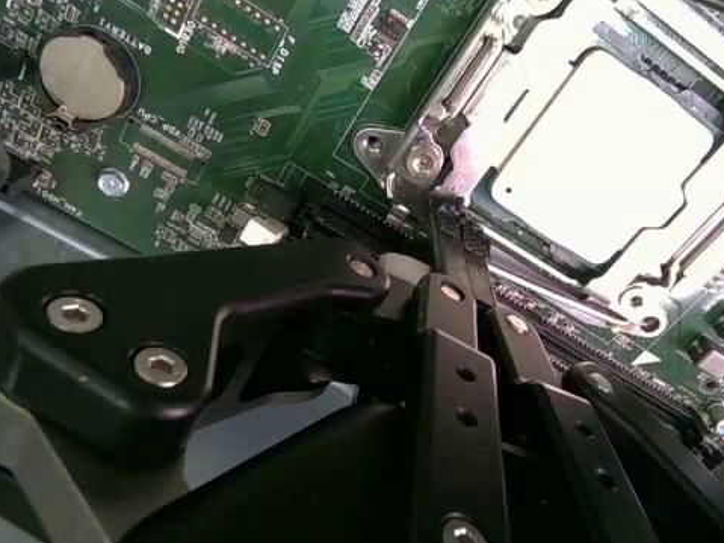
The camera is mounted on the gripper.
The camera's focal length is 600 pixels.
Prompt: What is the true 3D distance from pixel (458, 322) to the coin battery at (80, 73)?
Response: 0.107 metres.

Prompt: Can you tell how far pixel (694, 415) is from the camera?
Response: 0.177 metres.

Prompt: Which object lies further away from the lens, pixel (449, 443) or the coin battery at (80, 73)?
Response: The coin battery at (80, 73).

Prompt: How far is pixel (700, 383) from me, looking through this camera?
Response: 0.175 metres.

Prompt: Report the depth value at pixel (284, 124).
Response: 0.152 metres.

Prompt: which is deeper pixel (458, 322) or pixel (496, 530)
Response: Pixel (458, 322).

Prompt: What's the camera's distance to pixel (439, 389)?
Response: 0.085 metres.

